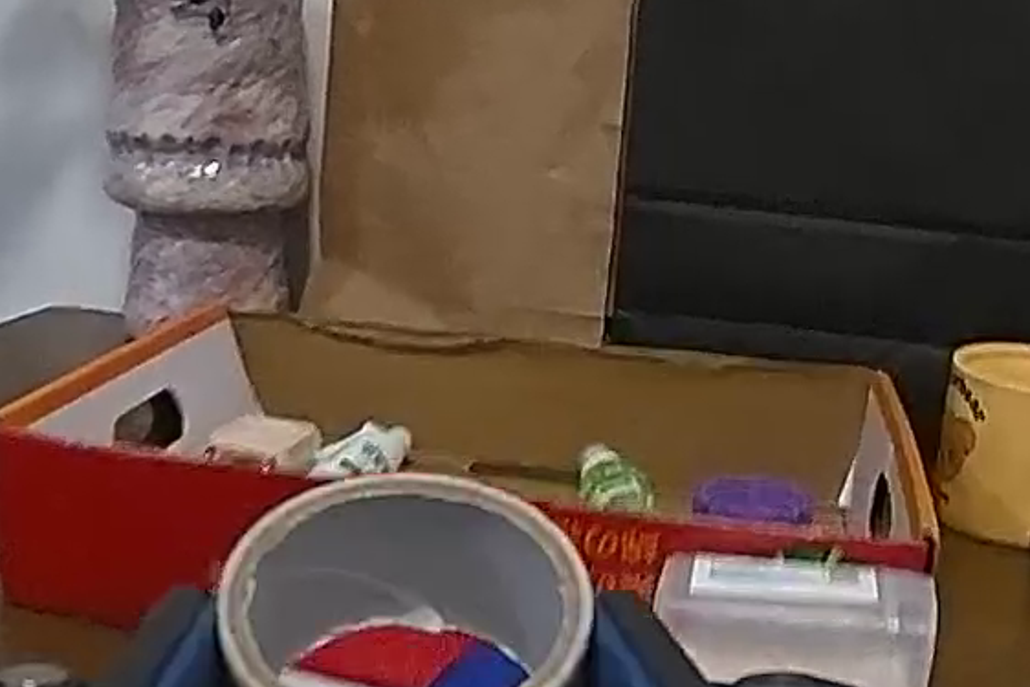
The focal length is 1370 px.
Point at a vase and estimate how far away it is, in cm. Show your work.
Location: (204, 65)
Endpoints: (109, 153), (309, 156)
Apparent size = √((309 − 109)² + (156 − 153)²) = 200 px
True size ≈ 12.7 cm
Distance from the camera = focal length × true size ÷ apparent size = 1370 × 12.7 ÷ 200 = 87.0 cm
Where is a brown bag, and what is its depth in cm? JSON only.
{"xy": [479, 74], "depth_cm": 81.9}
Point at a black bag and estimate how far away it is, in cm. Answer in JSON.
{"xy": [856, 65], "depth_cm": 69.6}
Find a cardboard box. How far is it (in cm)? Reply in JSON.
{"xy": [112, 512], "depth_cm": 46.3}
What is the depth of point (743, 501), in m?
0.570
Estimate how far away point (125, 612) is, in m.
0.473
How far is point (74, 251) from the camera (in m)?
1.021
